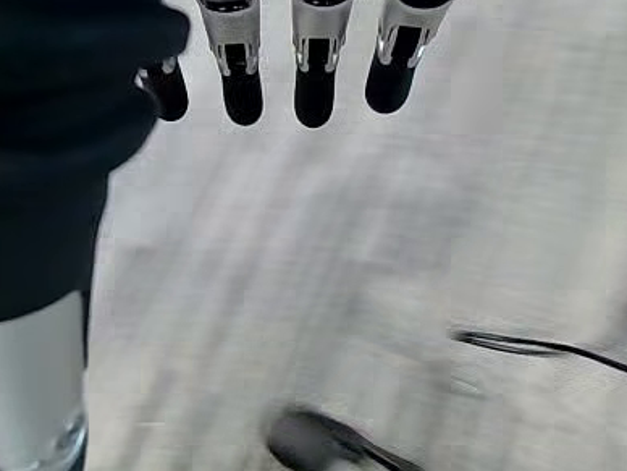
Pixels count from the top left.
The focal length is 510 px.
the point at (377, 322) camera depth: 63.2cm
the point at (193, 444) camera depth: 63.5cm
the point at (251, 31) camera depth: 16.2cm
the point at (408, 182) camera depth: 67.2cm
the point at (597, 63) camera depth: 66.1cm
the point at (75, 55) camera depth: 5.6cm
